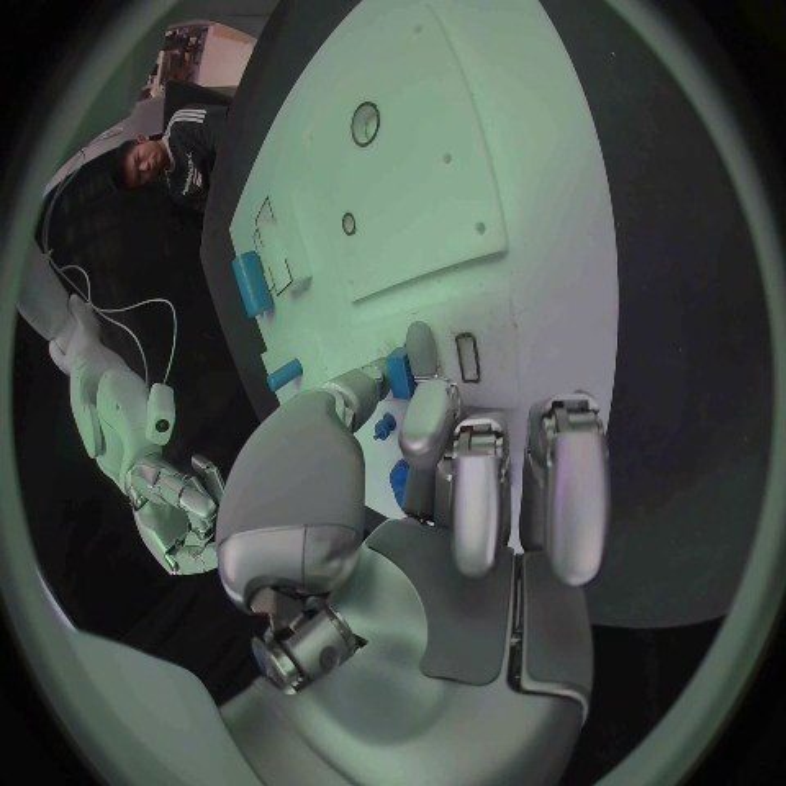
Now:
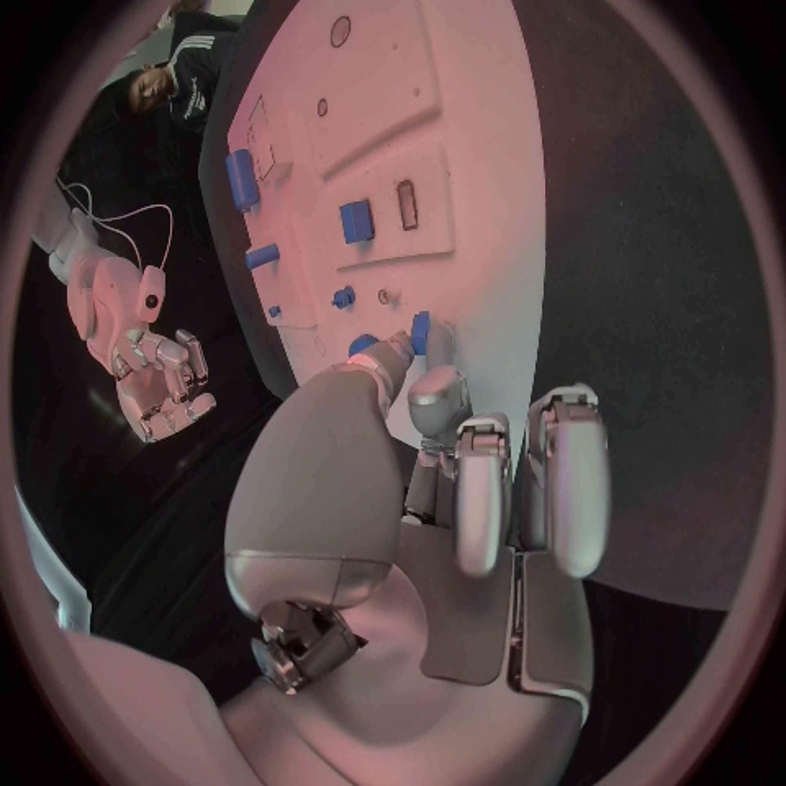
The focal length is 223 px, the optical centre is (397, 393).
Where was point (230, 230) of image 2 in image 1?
[239, 322]
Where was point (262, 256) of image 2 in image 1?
[285, 374]
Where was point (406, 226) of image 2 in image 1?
[466, 379]
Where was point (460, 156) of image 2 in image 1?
[530, 308]
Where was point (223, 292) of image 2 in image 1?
[233, 370]
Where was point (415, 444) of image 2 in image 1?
hidden
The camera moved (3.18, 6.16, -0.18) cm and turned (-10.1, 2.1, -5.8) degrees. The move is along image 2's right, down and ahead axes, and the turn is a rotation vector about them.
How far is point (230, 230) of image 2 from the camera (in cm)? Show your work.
Match in image 1: (239, 322)
Lens distortion: too large to triangulate
Depth by eye ≈ 33.2 cm
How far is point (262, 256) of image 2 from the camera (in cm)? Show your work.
Match in image 1: (285, 374)
Lens distortion: too large to triangulate
Depth by eye ≈ 20.6 cm
